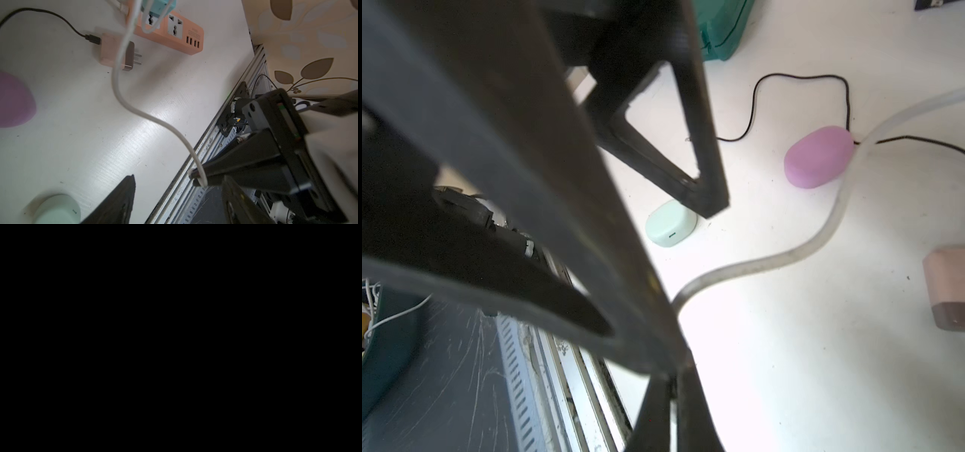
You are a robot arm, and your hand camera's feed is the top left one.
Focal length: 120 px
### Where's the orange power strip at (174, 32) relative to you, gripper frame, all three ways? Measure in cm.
left: 0.7 centimeters; up: 10.6 centimeters; forward: 21.3 centimeters

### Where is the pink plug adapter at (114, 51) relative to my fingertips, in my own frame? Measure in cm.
left: 9.5 centimeters; up: 7.9 centimeters; forward: 14.0 centimeters

